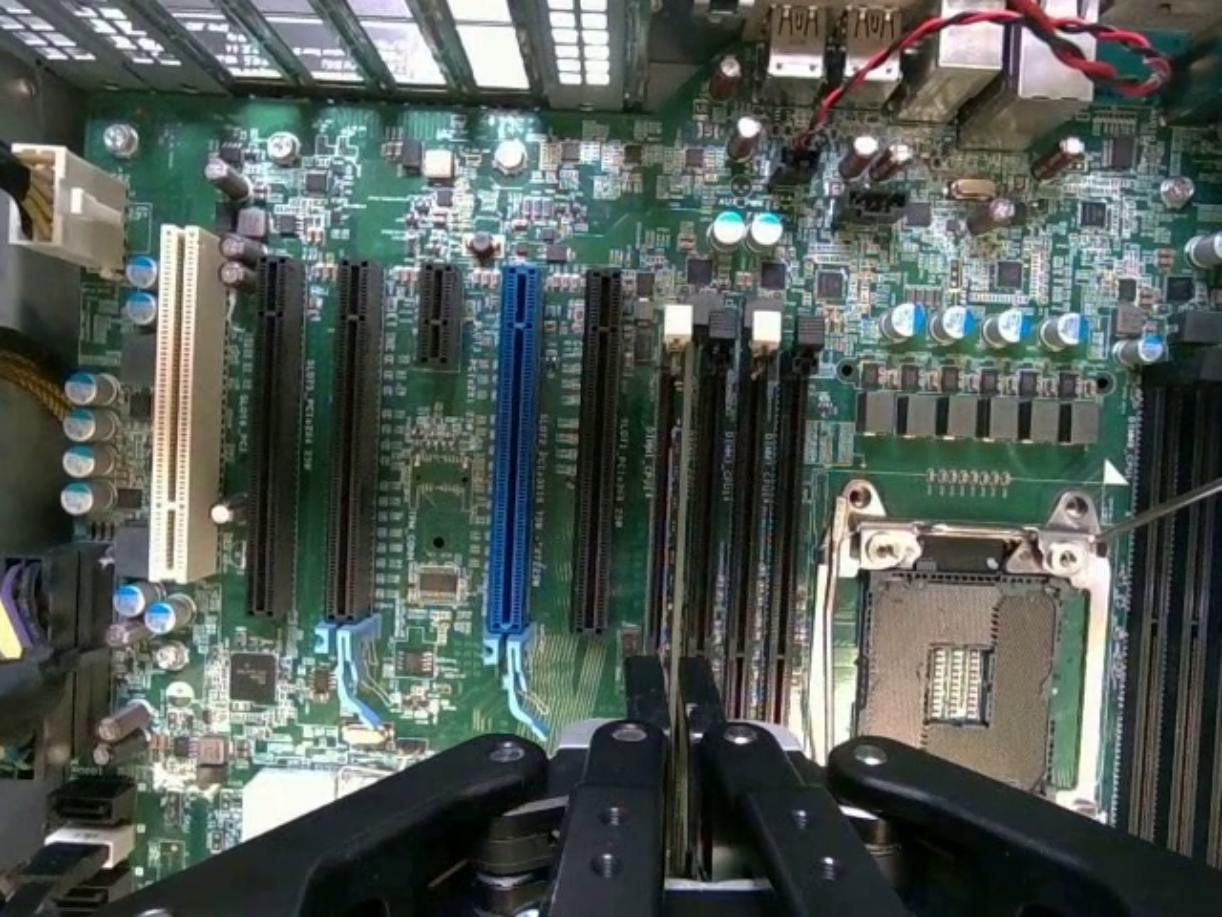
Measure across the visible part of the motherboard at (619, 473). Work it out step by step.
Real span: about 26.6 cm
Opposite edges: (114, 488), (1137, 458)
Apparent span = sqrt((1137 - 114)^2 + (488 - 458)^2) = 1023 px
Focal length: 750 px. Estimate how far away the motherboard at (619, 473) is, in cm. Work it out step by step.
Depth = focal length * real span / apparent span = 750 * 26.6 / 1023 = 19.5 cm
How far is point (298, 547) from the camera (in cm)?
19.4
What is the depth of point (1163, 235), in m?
0.19
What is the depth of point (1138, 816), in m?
0.19
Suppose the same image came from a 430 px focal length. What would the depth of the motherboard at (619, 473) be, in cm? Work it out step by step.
Depth = focal length * real span / apparent span = 430 * 26.6 / 1023 = 11.2 cm
